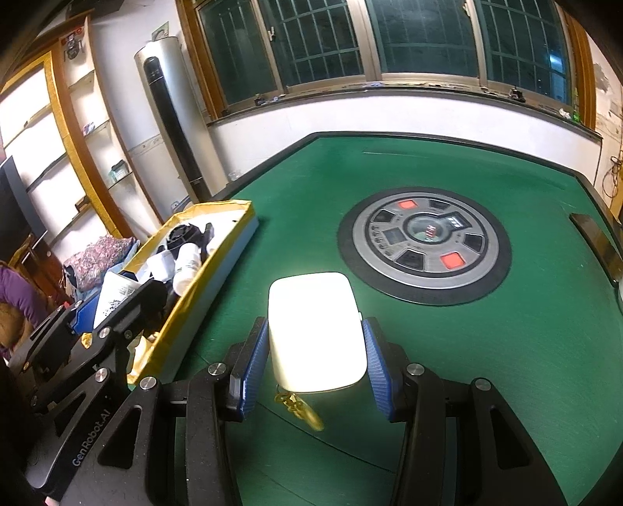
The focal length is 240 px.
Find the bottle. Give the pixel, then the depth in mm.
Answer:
(112, 296), 93 mm

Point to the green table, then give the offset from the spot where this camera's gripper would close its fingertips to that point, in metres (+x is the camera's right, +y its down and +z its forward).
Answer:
[467, 350], offset (0.127, 0.035, 0.029)

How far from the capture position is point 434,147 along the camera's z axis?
1.561 ft

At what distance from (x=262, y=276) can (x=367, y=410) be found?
0.185 metres

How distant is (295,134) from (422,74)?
3.082 ft

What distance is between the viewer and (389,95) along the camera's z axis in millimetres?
1008

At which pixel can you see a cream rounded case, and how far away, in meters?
(315, 330), 0.106 meters

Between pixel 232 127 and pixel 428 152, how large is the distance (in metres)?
1.760

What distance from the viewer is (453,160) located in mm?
409

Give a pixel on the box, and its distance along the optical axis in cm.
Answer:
[218,248], 26.0 cm

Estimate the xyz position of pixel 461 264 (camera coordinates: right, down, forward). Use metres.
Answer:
(0.159, 0.001, 0.220)

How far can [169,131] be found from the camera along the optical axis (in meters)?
1.406

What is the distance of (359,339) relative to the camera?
0.106 metres

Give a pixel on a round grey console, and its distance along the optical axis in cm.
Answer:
(424, 241), 25.7 cm

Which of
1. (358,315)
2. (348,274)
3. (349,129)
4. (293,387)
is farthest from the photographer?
(349,129)

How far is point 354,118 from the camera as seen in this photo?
47.66 inches

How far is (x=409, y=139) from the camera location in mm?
538

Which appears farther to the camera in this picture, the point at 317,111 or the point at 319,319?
the point at 317,111

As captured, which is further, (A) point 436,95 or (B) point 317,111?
(B) point 317,111

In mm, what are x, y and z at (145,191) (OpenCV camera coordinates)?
(-1391, -604, 1573)

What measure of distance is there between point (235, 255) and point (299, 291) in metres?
0.200

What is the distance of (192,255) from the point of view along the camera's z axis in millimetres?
262

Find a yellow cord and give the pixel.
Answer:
(300, 409)
